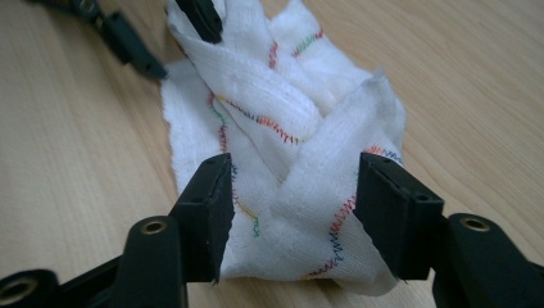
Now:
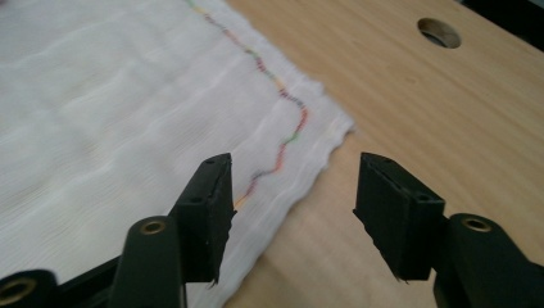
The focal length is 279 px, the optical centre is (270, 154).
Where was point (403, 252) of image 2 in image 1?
on the gripper
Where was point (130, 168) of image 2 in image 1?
hidden
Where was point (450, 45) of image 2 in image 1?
out of view
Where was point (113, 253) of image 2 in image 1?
hidden
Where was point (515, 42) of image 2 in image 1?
out of view
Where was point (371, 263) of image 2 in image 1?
out of view
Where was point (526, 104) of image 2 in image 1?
out of view
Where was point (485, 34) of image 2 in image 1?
out of view
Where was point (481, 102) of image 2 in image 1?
out of view
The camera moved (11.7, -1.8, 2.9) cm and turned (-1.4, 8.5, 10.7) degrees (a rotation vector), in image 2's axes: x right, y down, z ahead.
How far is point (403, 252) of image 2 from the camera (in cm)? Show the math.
In image 1: it moves with the camera, so can't triangulate
Depth ≈ 7.4 cm
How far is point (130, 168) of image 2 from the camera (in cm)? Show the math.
In image 1: hidden, so can't triangulate
Depth ≈ 15.5 cm
